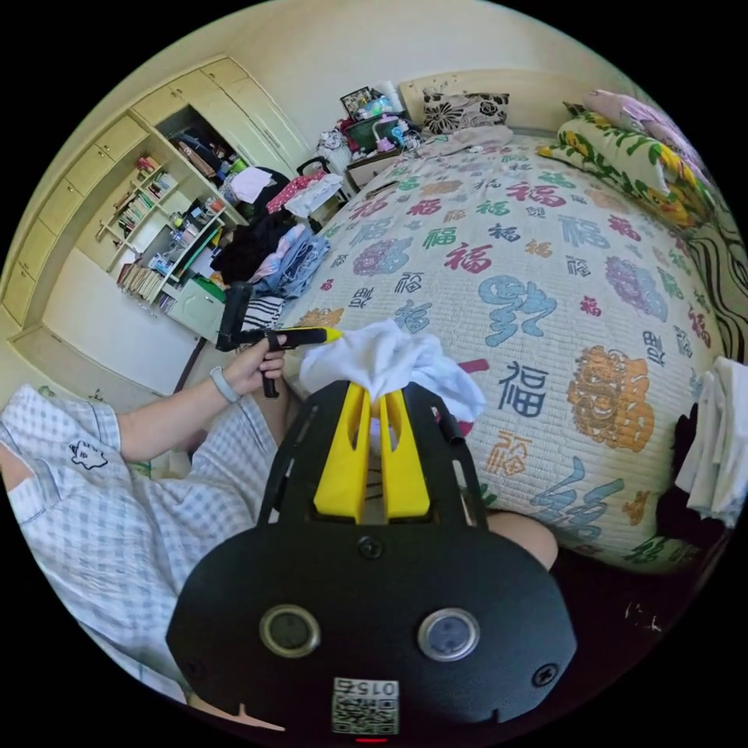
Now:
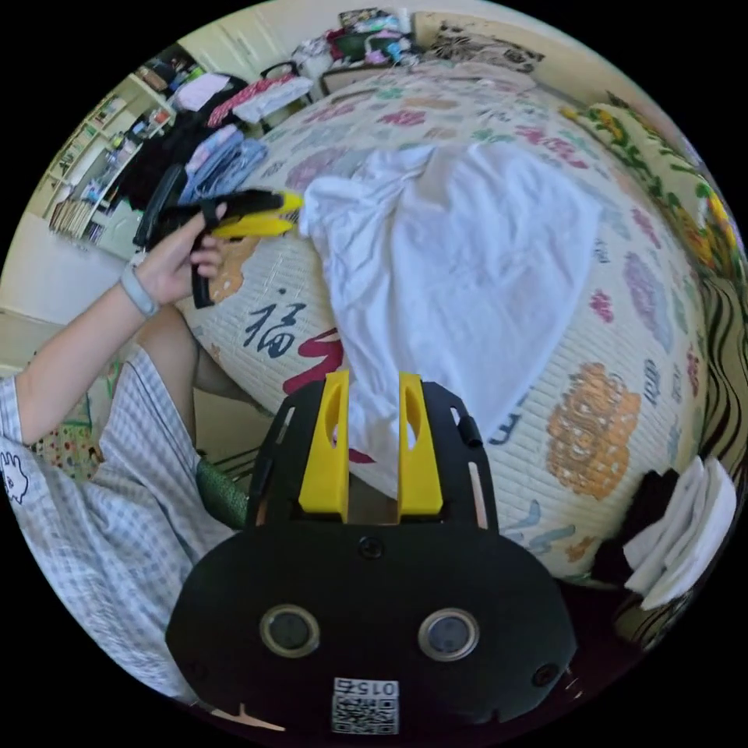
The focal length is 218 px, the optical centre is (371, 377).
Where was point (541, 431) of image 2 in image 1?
[563, 402]
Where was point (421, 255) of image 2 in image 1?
[458, 310]
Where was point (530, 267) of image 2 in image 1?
[529, 303]
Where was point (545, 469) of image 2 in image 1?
[576, 430]
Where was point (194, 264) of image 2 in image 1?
moved
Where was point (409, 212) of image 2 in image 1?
[445, 285]
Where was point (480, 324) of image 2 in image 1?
[502, 343]
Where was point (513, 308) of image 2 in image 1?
[522, 329]
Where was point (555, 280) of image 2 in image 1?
[549, 304]
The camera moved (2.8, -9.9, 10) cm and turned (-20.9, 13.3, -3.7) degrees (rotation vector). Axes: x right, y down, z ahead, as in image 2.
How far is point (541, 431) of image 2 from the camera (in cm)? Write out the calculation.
In image 1: (563, 402)
Lens distortion: too large to triangulate
Depth ≈ 17.8 cm
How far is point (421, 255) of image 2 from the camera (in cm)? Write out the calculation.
In image 1: (458, 310)
Lens distortion: too large to triangulate
Depth ≈ 22.1 cm
